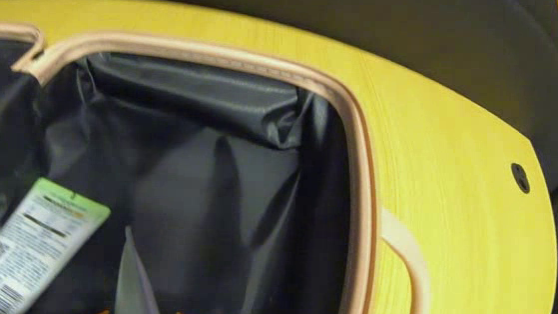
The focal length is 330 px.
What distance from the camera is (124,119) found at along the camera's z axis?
0.23 meters

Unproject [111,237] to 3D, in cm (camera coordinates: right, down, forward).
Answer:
(-9.9, 5.6, 16.9)

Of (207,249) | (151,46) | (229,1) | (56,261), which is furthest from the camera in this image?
(229,1)

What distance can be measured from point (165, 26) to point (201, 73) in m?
0.18

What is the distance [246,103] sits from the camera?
0.23 meters

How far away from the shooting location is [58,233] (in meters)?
0.15

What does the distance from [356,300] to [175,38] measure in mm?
220

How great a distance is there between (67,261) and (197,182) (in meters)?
0.10

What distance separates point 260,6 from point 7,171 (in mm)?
363

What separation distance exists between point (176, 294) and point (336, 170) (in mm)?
129

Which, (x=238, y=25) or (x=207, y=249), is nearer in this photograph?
(x=207, y=249)

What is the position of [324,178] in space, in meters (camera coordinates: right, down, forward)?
(0.031, 0.015, 0.211)

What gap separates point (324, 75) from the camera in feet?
0.75

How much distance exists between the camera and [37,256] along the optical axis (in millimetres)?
130

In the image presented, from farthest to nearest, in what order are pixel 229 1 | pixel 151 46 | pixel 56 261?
pixel 229 1, pixel 151 46, pixel 56 261

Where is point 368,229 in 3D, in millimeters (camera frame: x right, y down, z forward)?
(49, 39, 158)

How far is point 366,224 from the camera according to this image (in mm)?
160

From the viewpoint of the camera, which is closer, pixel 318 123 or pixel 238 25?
pixel 318 123

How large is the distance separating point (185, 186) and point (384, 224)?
0.14 meters

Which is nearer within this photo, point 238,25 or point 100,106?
point 100,106

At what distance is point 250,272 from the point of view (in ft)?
0.60

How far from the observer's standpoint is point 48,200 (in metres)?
0.16

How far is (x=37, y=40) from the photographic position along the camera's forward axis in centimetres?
18.8
